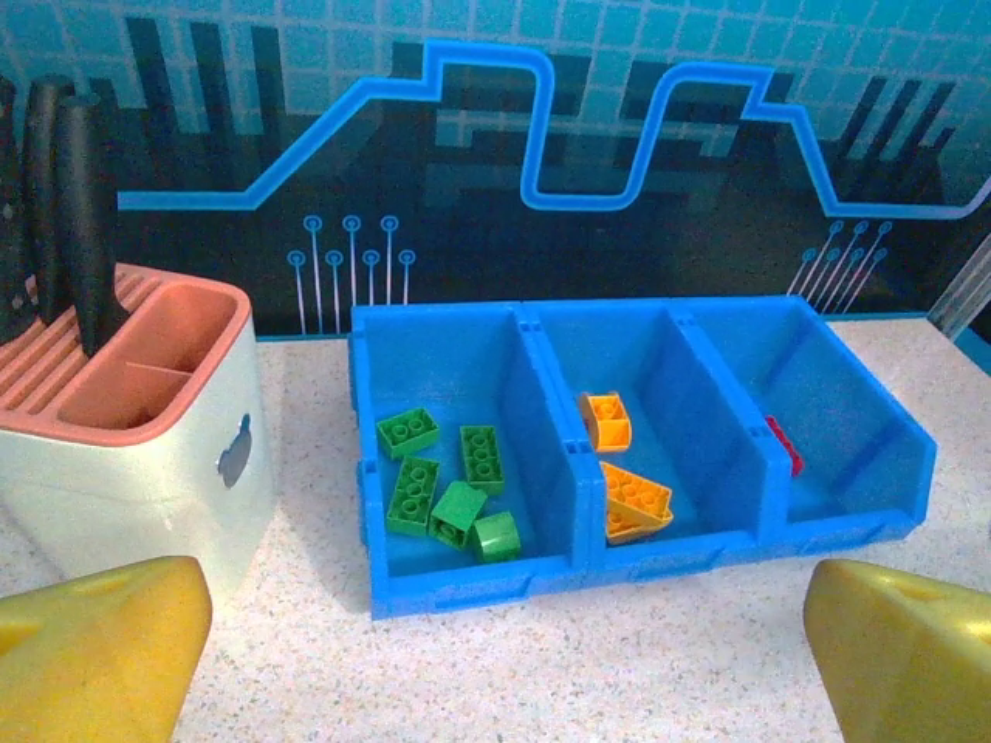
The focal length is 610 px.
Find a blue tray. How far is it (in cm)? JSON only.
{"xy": [700, 370], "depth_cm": 52.8}
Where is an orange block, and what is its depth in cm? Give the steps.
Position in the image: (604, 410)
Opposite edges: (596, 395), (618, 451)
Apparent size = √((618 − 596)² + (451 − 395)²) = 60 px
True size ≈ 5.8 cm
Depth = focal length × true size ÷ apparent size = 610 × 5.8 ÷ 60 = 59.0 cm
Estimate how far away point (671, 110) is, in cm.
58.1
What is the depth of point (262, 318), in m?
0.65
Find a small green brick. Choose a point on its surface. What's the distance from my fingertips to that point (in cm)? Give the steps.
Where the fingertips would meet: pixel (503, 591), depth ≈ 9.3 cm
Small green brick: pixel (456, 511), depth ≈ 47.5 cm
Forward = object depth − fingertip depth = 47.5 − 9.3 = 38.2 cm
Right of the fingertips ≈ -3.2 cm
Down from the fingertips ≈ 7.7 cm
Distance = √(forward² + right² + down²) = √(38.2² + (-3.2)² + 7.7²) = 39.1 cm
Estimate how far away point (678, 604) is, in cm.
47.9
